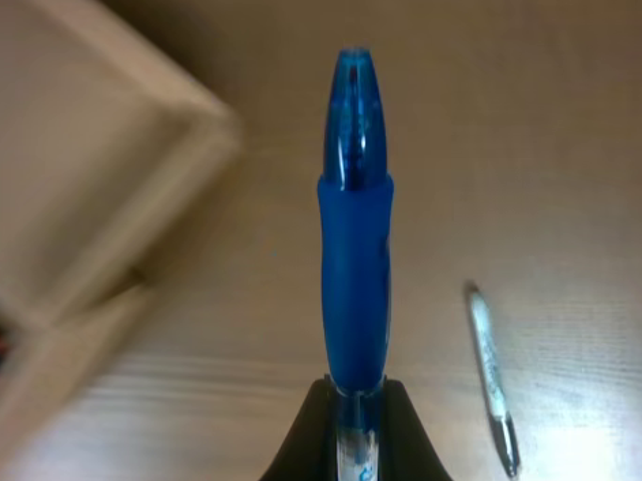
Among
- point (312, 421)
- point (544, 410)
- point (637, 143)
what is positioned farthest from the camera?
point (544, 410)

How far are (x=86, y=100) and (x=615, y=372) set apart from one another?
0.391 meters

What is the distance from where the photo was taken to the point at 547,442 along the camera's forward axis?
29.1 centimetres

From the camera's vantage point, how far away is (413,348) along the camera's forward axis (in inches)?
11.61

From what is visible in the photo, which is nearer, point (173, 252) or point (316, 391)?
point (316, 391)

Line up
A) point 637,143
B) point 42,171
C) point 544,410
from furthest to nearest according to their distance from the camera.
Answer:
point 42,171 → point 544,410 → point 637,143

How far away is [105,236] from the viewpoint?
1.043 ft

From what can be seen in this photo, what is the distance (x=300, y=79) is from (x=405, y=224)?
111 millimetres

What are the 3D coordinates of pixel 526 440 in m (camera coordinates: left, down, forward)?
(-0.143, 0.139, 0.294)

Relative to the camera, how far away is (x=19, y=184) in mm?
322

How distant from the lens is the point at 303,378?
0.313 metres

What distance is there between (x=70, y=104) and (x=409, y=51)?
0.223m

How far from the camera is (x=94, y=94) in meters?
0.300

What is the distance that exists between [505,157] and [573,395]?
0.167 meters

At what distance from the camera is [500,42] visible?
0.250 metres

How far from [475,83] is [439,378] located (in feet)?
0.631

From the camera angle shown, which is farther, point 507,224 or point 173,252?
point 173,252

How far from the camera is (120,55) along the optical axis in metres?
0.292

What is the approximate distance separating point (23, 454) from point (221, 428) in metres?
0.165

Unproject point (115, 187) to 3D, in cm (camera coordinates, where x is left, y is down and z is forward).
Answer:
(13.7, -3.6, 31.0)

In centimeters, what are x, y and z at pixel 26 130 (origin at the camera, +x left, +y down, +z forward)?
(19.7, -7.4, 31.3)

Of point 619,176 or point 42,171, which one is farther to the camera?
point 42,171

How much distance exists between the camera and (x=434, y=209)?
275 mm
